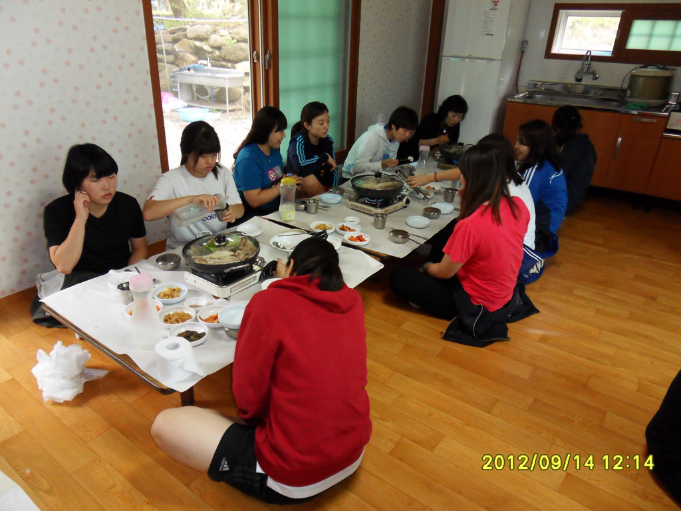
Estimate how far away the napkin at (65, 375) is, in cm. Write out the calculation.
Endpoints: (38, 387), (88, 350)
True span: about 23.4 cm
Apparent span = sqrt((88 - 38)^2 + (387 - 350)^2) = 62 px
Focal length: about 470 px
Depth = focal length * true span / apparent span = 470 * 23.4 / 62 = 177.4 cm
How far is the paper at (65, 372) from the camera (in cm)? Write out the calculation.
Endpoints: (38, 388), (88, 351)
True span: about 23.5 cm
Apparent span = sqrt((88 - 38)^2 + (388 - 351)^2) = 62 px
Depth = focal length * true span / apparent span = 470 * 23.5 / 62 = 178.1 cm
